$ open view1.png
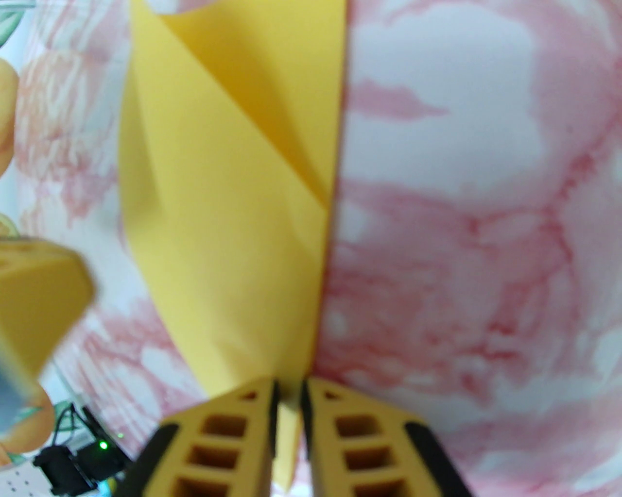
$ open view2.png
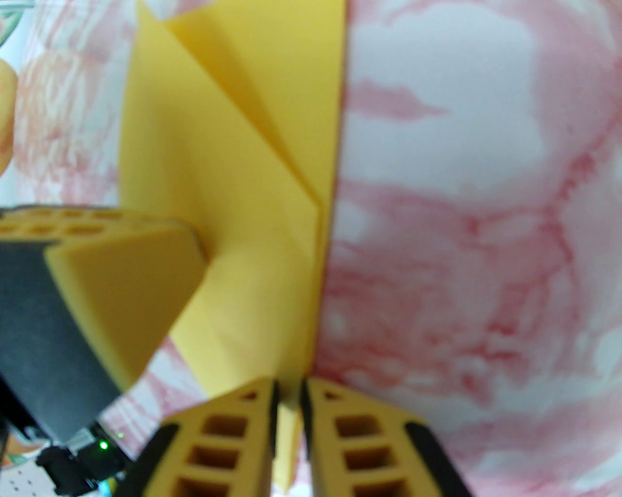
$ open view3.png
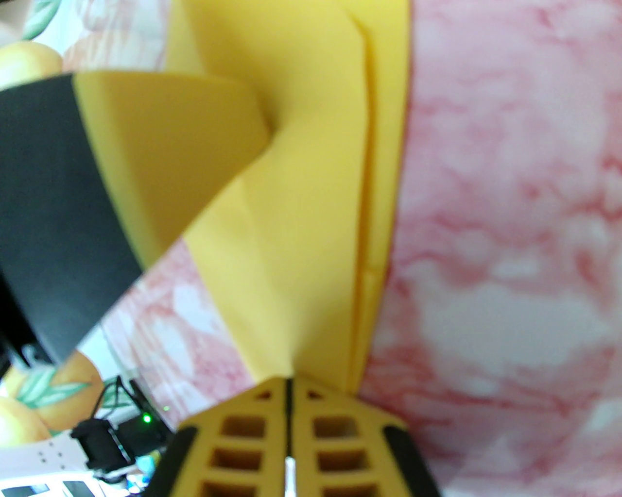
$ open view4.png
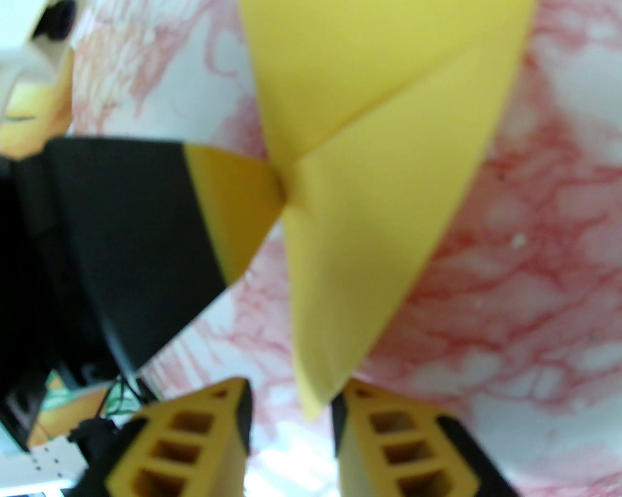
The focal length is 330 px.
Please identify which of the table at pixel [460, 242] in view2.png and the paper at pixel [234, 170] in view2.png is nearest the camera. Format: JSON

{"value": "table"}

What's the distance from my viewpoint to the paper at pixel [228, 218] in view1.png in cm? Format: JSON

{"value_cm": 9.2}

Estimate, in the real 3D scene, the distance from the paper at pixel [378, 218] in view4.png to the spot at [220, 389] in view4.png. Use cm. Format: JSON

{"value_cm": 6.2}

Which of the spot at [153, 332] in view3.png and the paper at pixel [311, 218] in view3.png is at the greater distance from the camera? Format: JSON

{"value": "spot at [153, 332] in view3.png"}

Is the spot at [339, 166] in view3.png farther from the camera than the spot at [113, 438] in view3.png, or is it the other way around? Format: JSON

{"value": "spot at [113, 438] in view3.png"}

